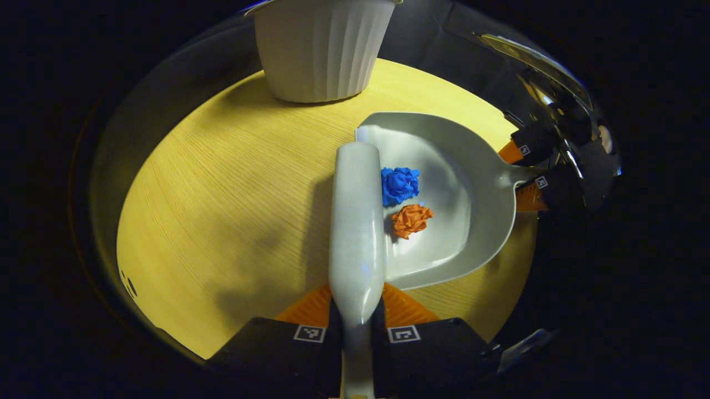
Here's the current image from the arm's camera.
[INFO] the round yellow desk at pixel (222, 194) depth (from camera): 17 centimeters
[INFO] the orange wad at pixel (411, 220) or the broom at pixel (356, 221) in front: The broom
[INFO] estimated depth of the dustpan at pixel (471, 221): 17 centimeters
